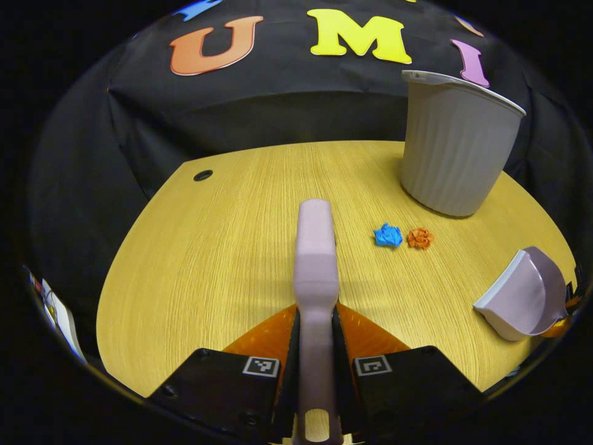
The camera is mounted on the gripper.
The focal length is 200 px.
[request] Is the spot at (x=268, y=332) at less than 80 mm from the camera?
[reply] no
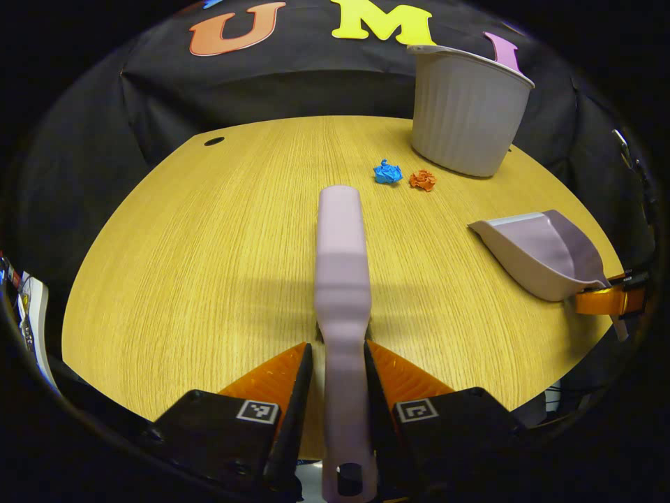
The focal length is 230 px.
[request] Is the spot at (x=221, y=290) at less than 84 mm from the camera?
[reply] no
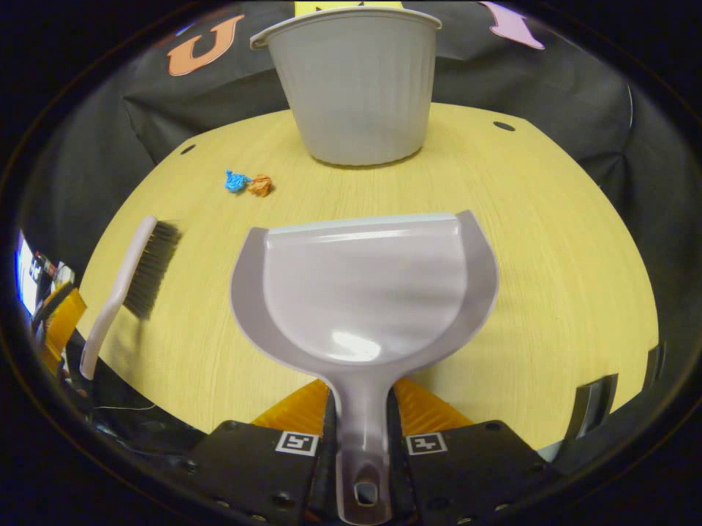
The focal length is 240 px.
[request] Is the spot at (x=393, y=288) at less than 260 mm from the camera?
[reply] yes
